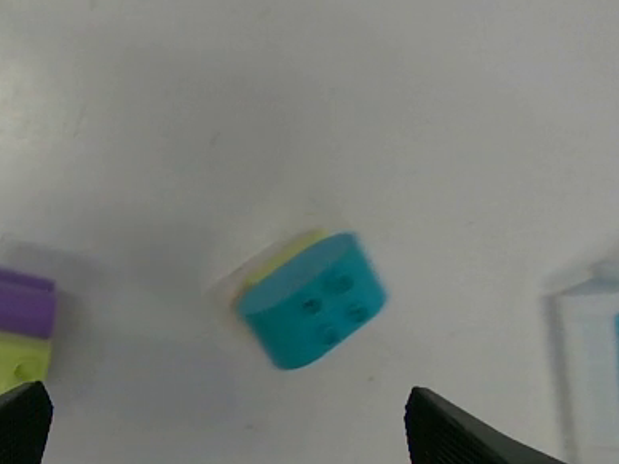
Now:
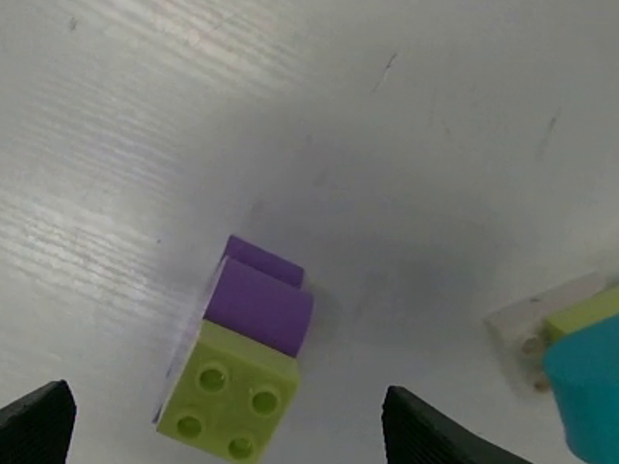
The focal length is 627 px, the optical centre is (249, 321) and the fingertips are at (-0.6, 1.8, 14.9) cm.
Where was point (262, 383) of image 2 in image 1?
[22, 359]
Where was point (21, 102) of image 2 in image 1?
out of view
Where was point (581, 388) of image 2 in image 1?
[259, 314]
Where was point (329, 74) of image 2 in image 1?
[38, 126]
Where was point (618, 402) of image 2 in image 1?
[285, 319]
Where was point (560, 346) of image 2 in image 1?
[250, 293]
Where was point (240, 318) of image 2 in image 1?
out of view
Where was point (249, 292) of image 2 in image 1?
[4, 299]
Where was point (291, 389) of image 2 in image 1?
[46, 359]
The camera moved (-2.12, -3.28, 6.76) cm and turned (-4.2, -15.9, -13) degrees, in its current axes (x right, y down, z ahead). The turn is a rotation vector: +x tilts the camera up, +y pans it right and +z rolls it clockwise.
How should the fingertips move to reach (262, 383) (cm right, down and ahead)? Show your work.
In image 1: (22, 359)
Lens distortion: small
Corrected for the turn = (22, 359) rotated by (4.2, 15.9, 13) degrees = (206, 282)
Parallax in y = 282 − 383 = -101 px
Pixels from centre = 282 − 321 = -39 px
Depth = (focal length × move down − pixels from centre × move ahead) ÷ parallax = (627 × (-3.28) − (-39) × 6.76) ÷ (-101) = (-2056.56 − (-263.64)) ÷ (-101) = -1792.92 ÷ (-101) = 17.8 cm
Right of the camera = (x − centre x) × depth ÷ focal length = (262 − 249) × 17.8 ÷ 627 = 0.4 cm
Down from the camera = (y − centre y) × depth ÷ focal length = (383 − 321) × 17.8 ÷ 627 = 1.8 cm
From the fingertips = (right, down, depth) − fingertips = (0.4, 1.8, 17.8) − (-0.6, 1.8, 14.9) = (1.0, 0.0, 2.9) cm
Between the fingers? no
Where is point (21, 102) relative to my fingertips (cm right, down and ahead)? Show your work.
In image 1: out of view, so can't triangulate
Depth by eye ≈ 22.8 cm
Right of the camera = (x − centre x) × depth ÷ focal length = (21 − 249) × 22.8 ÷ 627 = -8.3 cm
Down from the camera = (y − centre y) × depth ÷ focal length = (102 − 321) × 22.8 ÷ 627 = -8.0 cm
From the fingertips = (right, down, depth) − fingertips = (-8.3, -8.0, 22.8) − (-0.6, 1.8, 14.9) = (-7.7, -9.8, 7.9) cm
Between the fingers? no
